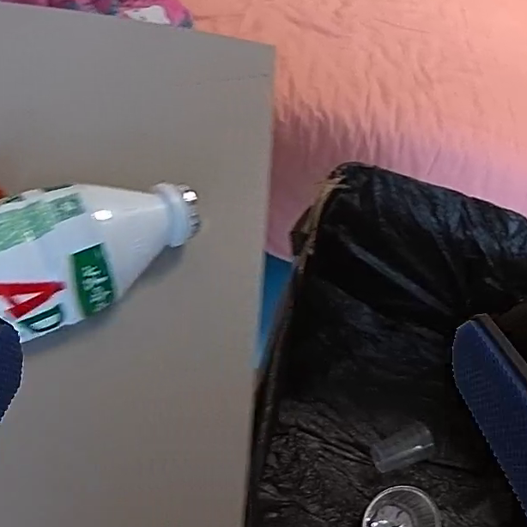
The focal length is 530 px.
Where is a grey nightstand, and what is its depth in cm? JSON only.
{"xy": [101, 105], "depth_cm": 32.5}
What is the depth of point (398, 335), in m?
0.56
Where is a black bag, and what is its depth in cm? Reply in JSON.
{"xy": [522, 259], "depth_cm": 46.0}
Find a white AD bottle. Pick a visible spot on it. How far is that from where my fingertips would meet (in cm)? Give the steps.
Where the fingertips would meet: at (239, 325), depth ≈ 13.1 cm
White AD bottle: at (41, 268), depth ≈ 21.0 cm
Ahead = object depth - fingertip depth = 21.0 - 13.1 = 7.9 cm
Right of the fingertips ≈ -8.4 cm
Down from the fingertips ≈ -0.1 cm
Straight-line distance = sqrt(ahead^2 + right^2 + down^2) = sqrt(7.9^2 + (-8.4)^2 + (-0.1)^2) = 11.5 cm
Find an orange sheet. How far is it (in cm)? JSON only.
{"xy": [453, 87], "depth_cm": 92.9}
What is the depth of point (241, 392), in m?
0.23
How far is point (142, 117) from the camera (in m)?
0.33
